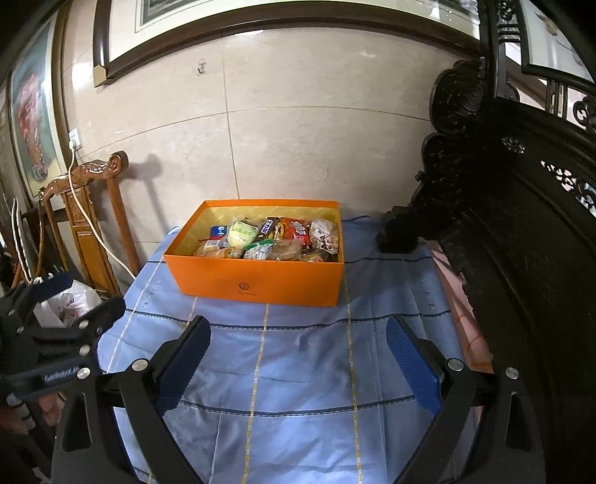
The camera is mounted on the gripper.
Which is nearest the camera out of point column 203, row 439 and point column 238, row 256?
point column 203, row 439
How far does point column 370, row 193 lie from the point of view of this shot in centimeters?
52.0
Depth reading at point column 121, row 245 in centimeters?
74.6
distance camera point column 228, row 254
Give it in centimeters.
44.7
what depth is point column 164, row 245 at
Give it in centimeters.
58.3
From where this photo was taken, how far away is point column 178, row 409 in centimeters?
26.7
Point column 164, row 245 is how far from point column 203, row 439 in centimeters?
52.1
